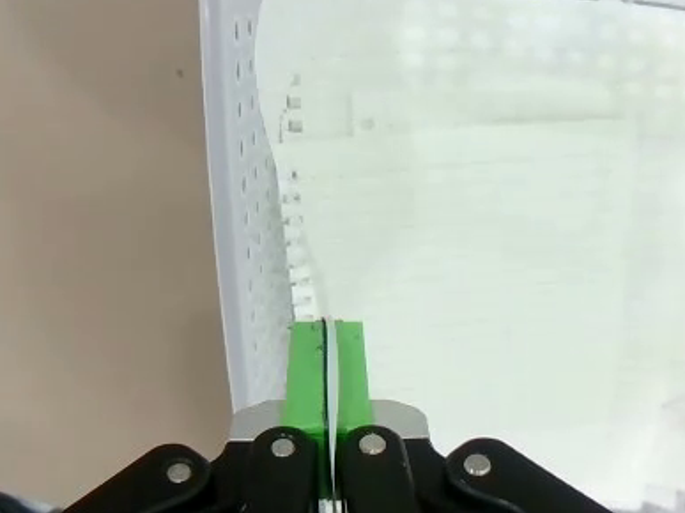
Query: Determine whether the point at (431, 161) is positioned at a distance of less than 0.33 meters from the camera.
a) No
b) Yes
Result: b)
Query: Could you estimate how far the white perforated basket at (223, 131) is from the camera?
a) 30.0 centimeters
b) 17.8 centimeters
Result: b)
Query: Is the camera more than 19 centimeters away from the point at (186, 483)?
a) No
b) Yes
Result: a)
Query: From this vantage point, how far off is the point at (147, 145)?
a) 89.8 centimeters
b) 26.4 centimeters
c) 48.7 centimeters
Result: b)
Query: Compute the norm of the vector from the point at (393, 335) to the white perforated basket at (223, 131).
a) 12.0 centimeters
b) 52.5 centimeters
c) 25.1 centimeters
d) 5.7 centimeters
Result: a)
